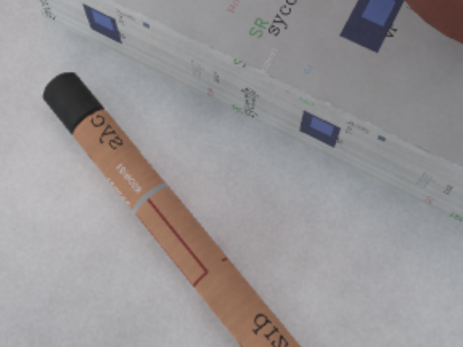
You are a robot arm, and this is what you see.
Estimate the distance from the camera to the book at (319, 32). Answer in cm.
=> 18.2 cm
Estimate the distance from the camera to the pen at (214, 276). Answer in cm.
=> 18.7 cm
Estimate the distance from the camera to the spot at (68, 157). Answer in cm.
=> 20.4 cm
